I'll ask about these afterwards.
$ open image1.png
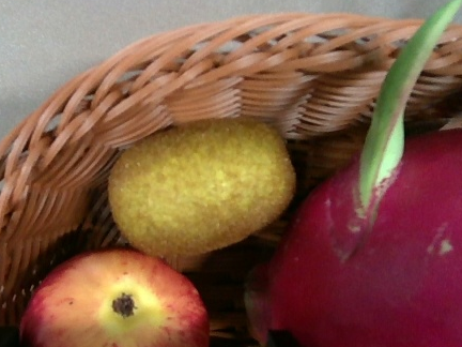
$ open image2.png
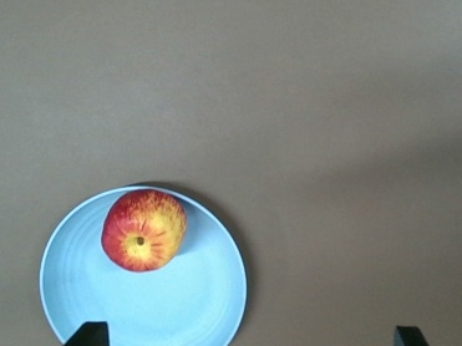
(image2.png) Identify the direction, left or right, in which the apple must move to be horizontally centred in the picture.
right
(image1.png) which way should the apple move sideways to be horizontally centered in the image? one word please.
right
